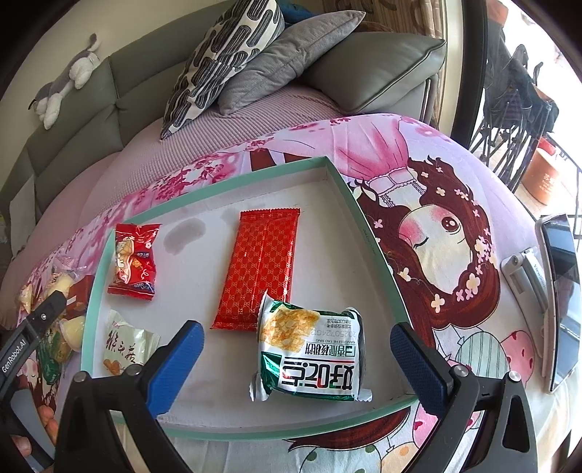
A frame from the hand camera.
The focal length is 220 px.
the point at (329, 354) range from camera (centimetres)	11.6
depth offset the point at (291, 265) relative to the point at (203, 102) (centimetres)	-19.7
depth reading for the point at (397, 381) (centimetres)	12.2
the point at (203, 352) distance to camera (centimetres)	15.4
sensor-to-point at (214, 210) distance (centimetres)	24.1
